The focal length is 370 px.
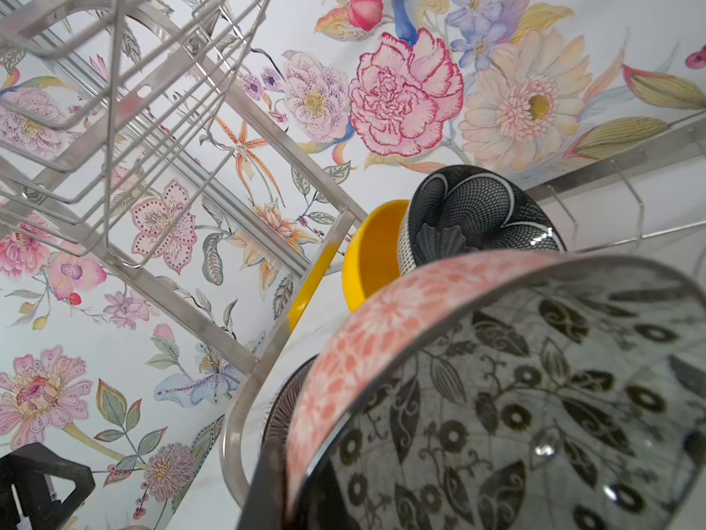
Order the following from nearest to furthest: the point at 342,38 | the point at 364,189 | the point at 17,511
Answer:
the point at 17,511, the point at 342,38, the point at 364,189

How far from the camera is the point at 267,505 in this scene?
0.070m

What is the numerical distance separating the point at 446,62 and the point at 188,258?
57.0cm

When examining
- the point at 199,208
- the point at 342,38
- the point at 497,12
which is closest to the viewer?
the point at 497,12

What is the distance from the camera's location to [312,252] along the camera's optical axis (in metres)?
0.792

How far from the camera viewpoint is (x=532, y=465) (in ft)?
0.469

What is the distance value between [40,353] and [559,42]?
2.609ft

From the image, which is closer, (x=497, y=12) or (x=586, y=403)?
(x=586, y=403)

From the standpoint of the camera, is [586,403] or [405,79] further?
[405,79]

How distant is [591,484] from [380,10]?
0.392m

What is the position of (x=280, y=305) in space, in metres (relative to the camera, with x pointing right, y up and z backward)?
(-0.170, -0.083, -0.816)

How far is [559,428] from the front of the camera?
14.2 centimetres

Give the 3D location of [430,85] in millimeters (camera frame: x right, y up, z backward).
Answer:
(79, 183, -413)

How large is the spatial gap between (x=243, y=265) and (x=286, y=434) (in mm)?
627

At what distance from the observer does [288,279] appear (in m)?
0.838

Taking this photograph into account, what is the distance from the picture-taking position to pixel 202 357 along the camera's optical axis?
0.703m

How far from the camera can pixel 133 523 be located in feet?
1.938

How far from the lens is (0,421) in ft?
1.644

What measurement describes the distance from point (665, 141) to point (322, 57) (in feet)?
1.126

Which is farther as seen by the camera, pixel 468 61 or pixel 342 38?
pixel 342 38

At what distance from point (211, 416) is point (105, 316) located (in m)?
0.270

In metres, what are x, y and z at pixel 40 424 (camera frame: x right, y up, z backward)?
(-0.513, -0.247, -0.532)

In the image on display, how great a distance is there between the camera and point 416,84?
41.8 centimetres
